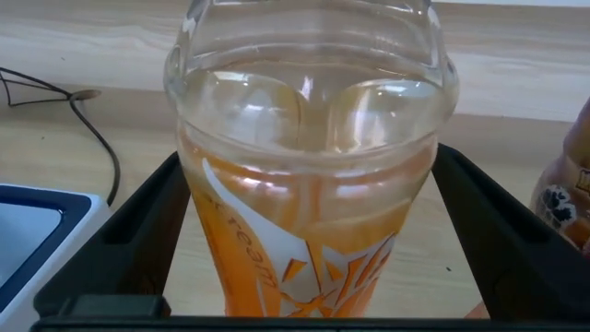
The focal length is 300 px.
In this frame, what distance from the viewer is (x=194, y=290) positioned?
7.85 inches

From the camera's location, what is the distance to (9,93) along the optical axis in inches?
17.93

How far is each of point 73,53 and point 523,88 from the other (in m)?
0.596

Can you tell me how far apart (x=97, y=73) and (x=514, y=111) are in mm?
573

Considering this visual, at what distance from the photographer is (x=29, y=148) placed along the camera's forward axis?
32.9 cm

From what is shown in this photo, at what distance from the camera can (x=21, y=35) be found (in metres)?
0.436

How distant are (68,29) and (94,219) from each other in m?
0.395

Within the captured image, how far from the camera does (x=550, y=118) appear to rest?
0.347 meters

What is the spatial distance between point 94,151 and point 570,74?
512 mm

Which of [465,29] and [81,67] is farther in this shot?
[81,67]

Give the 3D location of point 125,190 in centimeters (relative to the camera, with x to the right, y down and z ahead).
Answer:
(-15.5, 2.3, 27.3)

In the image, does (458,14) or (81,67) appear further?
(81,67)

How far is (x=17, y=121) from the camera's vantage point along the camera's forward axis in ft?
1.258

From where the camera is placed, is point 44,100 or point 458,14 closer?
point 458,14

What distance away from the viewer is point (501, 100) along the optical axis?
1.141ft

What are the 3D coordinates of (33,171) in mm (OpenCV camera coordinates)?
(-261, 7, 296)

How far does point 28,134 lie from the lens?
0.355 m
